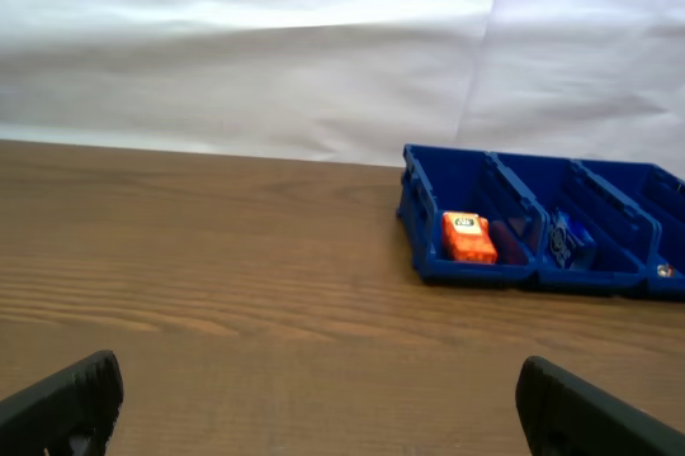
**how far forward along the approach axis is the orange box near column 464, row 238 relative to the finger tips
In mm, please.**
Close to 272mm.

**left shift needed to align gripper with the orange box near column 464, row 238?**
no

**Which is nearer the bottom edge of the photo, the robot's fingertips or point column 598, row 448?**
Point column 598, row 448 is closer to the bottom edge than the robot's fingertips.

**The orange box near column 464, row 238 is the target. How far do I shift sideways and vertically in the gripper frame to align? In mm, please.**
Shift 124mm right and 103mm down.

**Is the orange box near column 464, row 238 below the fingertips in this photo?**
No.

